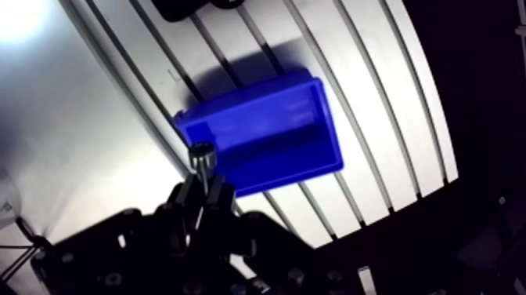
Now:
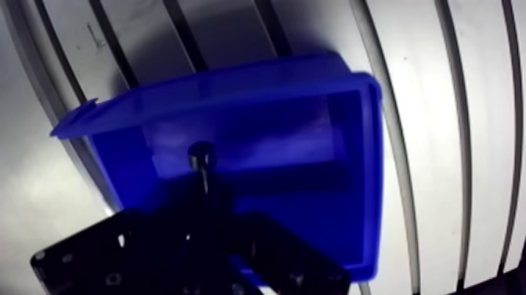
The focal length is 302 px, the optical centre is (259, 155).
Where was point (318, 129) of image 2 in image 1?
[304, 107]
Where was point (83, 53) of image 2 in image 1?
[165, 86]
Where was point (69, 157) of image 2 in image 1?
[157, 151]
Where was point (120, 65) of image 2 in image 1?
[191, 90]
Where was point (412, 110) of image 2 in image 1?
[350, 88]
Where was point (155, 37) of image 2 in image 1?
[212, 73]
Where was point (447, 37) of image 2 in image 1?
[361, 47]
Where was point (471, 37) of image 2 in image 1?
[374, 44]
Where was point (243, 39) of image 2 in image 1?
[259, 69]
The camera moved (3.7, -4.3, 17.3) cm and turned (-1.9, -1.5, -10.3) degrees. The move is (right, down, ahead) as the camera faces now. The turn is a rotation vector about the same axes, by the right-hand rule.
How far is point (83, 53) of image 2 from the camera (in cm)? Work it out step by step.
Same point in image 1: (165, 86)
Lens distortion: too large to triangulate
Depth ~ 17.9 cm
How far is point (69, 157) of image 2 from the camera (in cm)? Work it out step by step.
Same point in image 1: (157, 151)
Lens distortion: too large to triangulate
Depth ~ 21.4 cm
